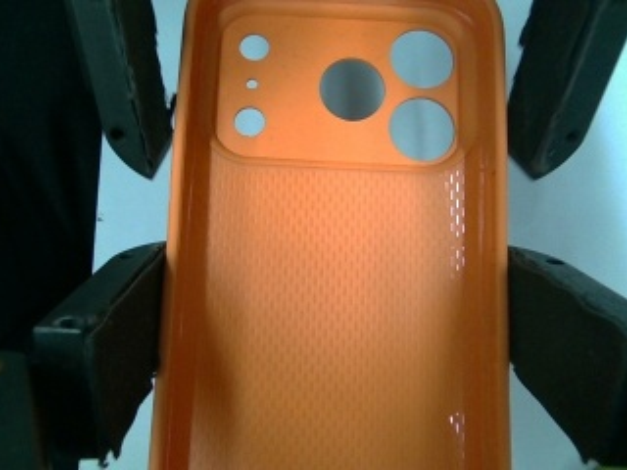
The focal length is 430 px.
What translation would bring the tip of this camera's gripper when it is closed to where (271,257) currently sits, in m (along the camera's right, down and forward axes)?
(-0.011, -0.002, -0.024)

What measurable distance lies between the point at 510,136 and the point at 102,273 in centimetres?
9.1

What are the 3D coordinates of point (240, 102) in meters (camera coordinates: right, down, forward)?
(-0.016, -0.029, 0.093)

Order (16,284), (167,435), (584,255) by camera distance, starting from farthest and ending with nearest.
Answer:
(16,284) → (584,255) → (167,435)

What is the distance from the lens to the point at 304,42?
0.312 feet

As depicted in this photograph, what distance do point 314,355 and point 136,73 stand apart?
0.071 metres

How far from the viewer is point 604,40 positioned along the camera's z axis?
8.7cm

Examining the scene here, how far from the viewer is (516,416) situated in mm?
160

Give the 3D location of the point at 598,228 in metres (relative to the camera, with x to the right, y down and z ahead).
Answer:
(0.115, -0.003, 0.178)

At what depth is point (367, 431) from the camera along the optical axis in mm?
85

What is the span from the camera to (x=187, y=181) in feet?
0.285

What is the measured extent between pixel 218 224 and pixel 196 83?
3.1cm

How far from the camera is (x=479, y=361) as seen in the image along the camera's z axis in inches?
3.37

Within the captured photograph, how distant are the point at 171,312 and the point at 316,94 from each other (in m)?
0.055

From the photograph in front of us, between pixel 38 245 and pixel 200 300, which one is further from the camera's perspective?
pixel 38 245

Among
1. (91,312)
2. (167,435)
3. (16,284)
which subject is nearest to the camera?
(91,312)

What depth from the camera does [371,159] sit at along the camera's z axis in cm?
9.3

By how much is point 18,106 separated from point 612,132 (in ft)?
0.991

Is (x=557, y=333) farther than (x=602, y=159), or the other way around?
(x=602, y=159)

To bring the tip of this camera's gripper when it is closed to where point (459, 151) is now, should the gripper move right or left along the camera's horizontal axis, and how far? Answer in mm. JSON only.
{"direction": "right", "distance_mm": 29}

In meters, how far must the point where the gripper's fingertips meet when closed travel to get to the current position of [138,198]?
0.097

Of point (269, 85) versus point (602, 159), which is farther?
point (602, 159)

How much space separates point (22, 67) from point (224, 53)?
0.708ft

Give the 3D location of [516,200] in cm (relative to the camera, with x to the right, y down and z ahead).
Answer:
(8.3, -1.4, 17.9)

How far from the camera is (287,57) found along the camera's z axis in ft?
0.310

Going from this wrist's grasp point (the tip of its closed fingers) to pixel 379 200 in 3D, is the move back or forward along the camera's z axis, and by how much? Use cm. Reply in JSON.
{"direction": "back", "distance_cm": 2.1}

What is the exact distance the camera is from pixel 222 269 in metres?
0.088
